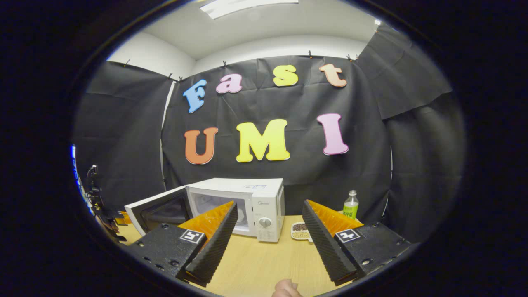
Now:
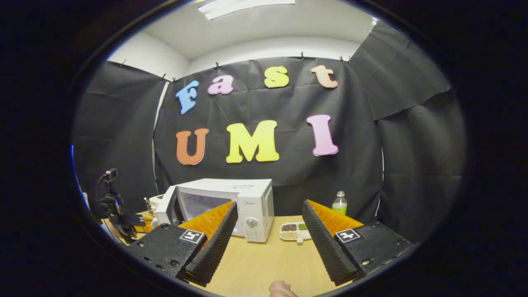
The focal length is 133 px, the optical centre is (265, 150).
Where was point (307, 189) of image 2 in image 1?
[318, 188]
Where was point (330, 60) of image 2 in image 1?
[337, 58]
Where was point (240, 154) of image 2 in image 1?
[251, 153]
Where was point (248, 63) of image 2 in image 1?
[256, 62]
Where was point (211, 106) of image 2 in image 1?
[220, 105]
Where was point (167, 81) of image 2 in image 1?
[174, 81]
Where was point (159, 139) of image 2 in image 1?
[167, 138]
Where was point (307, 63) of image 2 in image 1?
[315, 62]
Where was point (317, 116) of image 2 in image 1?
[327, 115]
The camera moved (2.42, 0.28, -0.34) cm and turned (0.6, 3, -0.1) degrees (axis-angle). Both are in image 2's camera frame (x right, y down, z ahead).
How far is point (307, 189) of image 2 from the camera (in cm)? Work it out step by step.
Match in image 1: (318, 188)
Lens distortion: too large to triangulate
Estimated depth ≈ 77.2 cm
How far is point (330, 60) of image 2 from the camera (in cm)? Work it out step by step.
Match in image 1: (337, 58)
Lens distortion: too large to triangulate
Estimated depth ≈ 84.5 cm
